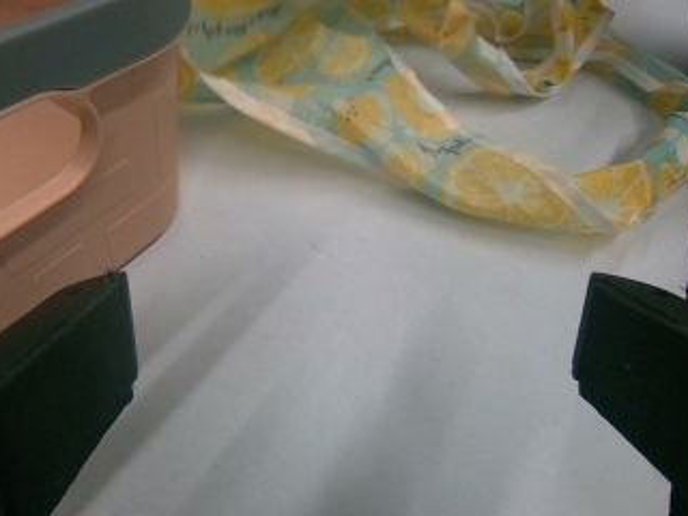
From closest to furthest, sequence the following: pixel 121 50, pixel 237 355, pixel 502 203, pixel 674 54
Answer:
1. pixel 121 50
2. pixel 237 355
3. pixel 502 203
4. pixel 674 54

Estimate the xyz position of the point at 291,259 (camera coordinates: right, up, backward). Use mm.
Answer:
(-21, 0, -179)

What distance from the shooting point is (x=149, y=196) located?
15.1 centimetres

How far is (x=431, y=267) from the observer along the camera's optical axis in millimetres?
190

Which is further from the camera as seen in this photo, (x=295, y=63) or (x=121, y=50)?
(x=295, y=63)

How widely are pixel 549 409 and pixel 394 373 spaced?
0.176 feet

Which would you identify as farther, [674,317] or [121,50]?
[121,50]

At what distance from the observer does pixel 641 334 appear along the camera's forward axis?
7.5cm

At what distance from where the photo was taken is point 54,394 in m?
0.06

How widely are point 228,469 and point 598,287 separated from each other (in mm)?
105

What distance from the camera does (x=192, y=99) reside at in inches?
8.46

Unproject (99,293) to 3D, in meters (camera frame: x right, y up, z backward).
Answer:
(-0.039, -0.006, -0.073)

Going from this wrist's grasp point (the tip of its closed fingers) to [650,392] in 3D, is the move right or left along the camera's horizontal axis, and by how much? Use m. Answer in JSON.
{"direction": "right", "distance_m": 0.045}

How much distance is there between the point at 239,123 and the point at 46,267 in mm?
124

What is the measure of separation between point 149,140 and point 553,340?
0.16 m

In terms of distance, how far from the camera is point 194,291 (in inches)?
6.40

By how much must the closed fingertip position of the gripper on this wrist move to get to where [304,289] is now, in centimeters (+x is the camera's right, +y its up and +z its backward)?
(-1.7, -0.4, -5.8)

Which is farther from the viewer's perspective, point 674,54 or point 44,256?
point 674,54

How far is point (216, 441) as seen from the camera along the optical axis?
13.4 centimetres

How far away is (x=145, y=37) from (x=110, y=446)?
109 mm

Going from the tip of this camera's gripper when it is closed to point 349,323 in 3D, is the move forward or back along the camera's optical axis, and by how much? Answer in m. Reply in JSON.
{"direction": "forward", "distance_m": 0.053}

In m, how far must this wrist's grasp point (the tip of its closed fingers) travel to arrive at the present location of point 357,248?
0.08

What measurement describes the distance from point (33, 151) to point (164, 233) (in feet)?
0.23

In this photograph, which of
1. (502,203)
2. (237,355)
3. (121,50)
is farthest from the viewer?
(502,203)

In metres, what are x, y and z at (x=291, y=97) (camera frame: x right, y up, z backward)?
(-0.024, 0.072, -0.210)

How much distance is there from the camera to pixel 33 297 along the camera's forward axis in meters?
0.12

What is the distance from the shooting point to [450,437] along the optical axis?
14.9 cm
